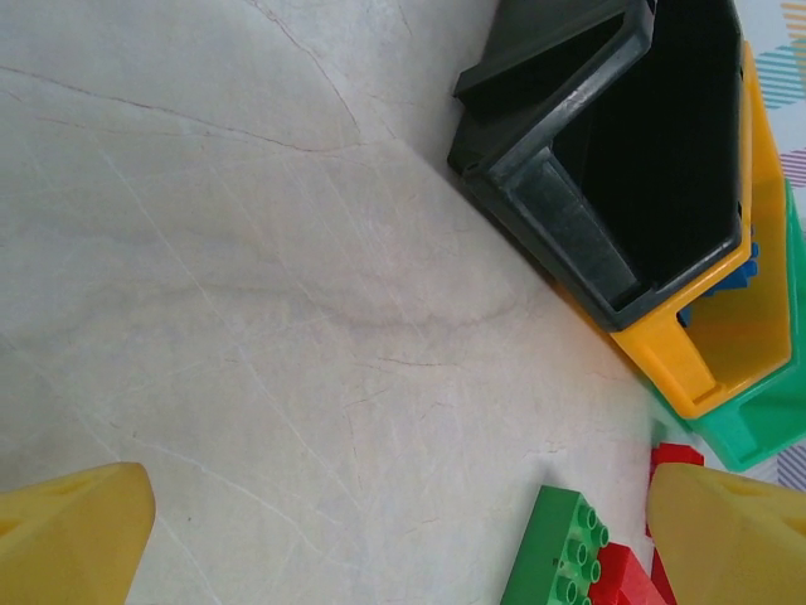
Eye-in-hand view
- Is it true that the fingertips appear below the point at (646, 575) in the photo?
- No.
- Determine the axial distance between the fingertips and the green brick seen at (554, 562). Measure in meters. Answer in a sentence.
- The green brick seen at (554, 562) lies ahead of the gripper tips, along the gripper axis, by 0.067 meters.
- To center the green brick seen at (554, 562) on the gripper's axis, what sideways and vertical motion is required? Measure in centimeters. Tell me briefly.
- Move the gripper 6.5 centimeters right and 11.3 centimeters down.
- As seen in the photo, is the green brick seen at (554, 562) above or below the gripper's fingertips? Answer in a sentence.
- The green brick seen at (554, 562) appears below the gripper's fingertips in the photo.
